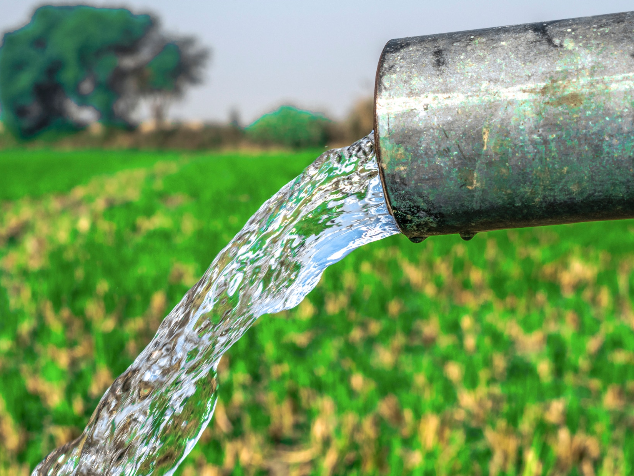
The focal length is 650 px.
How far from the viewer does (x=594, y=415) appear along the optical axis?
8.33 feet

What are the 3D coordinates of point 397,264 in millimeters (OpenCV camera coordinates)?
(564, 189, 4585)

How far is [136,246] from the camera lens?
5.30 m

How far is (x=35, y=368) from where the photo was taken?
3000 mm

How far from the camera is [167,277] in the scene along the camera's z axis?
4202 millimetres

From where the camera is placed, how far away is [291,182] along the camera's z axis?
1.08 metres

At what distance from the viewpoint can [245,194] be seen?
8327 mm

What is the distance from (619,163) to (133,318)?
316 cm

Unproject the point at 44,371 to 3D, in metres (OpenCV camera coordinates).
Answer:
(-1.21, 0.60, 2.86)

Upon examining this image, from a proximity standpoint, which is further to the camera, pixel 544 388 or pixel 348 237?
pixel 544 388

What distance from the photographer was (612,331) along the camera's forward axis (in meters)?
3.34

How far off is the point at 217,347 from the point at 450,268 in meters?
3.49

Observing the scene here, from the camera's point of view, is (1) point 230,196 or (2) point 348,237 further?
(1) point 230,196

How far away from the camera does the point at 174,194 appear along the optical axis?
9203 mm

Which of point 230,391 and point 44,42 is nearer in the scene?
point 230,391

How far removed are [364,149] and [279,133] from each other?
114ft

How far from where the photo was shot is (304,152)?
22.3 meters

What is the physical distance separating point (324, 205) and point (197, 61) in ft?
150

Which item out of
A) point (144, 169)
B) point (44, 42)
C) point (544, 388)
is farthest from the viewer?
point (44, 42)

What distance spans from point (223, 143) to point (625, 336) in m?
34.5

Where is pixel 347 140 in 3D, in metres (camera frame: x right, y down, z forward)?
(1.35, -4.34, 28.99)

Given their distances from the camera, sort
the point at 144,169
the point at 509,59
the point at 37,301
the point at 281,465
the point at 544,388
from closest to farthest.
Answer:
the point at 509,59, the point at 281,465, the point at 544,388, the point at 37,301, the point at 144,169

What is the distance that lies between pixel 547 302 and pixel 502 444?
5.69ft
